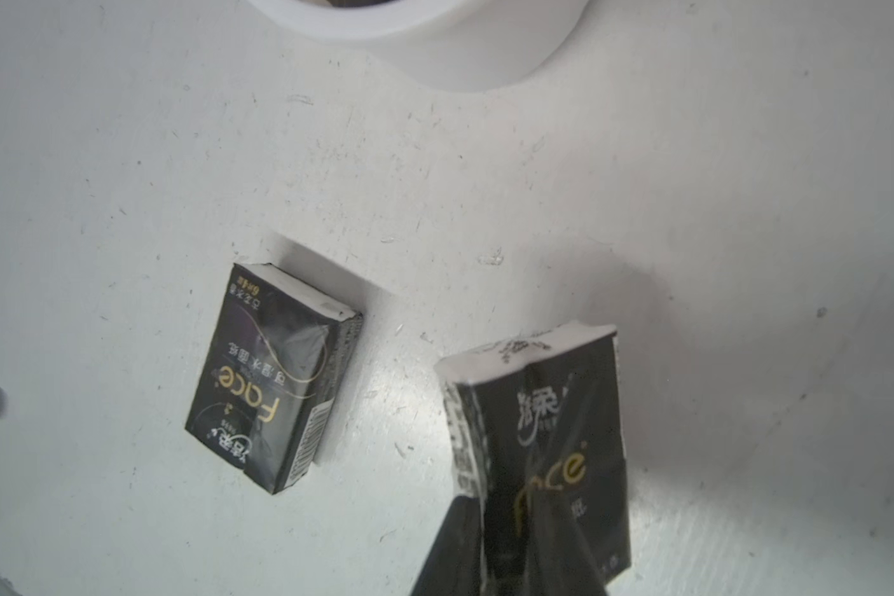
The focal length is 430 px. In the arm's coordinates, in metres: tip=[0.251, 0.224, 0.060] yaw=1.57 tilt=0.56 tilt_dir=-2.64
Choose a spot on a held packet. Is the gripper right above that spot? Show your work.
Held packet: pixel (556, 426)
Where the gripper would land: (522, 427)
Offset right in the image ≈ 0.015 m
Offset up in the image ≈ 0.018 m
Image right, in the arm's axes = (cos(yaw), sin(yaw)) = (cos(1.57), sin(1.57)) = (0.001, 1.000)
Image up, in the arm's axes = (-sin(yaw), cos(yaw)) = (-1.000, 0.001)
Move = offset right × image right + offset up × image up = 0.015 × (0.001, 1.000) + 0.018 × (-1.000, 0.001) = (-0.018, 0.015) m
Target = tip + move = (0.251, 0.224) + (-0.018, 0.015) = (0.233, 0.239) m
Length of the move = √((-0.018)² + 0.015²) = 0.023 m
Lined up (within 0.02 m)? 0.023 ≥ 0.02, so no
